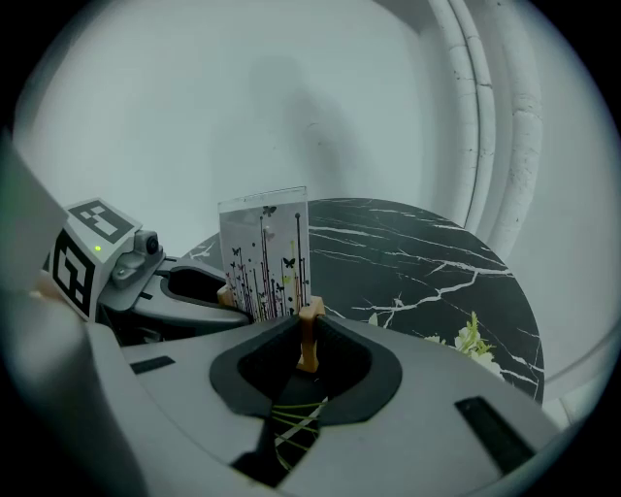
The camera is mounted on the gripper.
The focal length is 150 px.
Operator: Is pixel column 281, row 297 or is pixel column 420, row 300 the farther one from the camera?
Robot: pixel column 420, row 300
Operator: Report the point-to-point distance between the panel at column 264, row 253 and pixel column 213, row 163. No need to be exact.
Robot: 22 in
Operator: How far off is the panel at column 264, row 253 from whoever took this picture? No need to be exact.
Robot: 5 in
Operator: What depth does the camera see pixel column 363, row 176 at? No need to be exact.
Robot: 21 in
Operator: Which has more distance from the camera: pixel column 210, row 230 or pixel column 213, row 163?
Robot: pixel column 210, row 230
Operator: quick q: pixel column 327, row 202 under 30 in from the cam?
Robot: yes
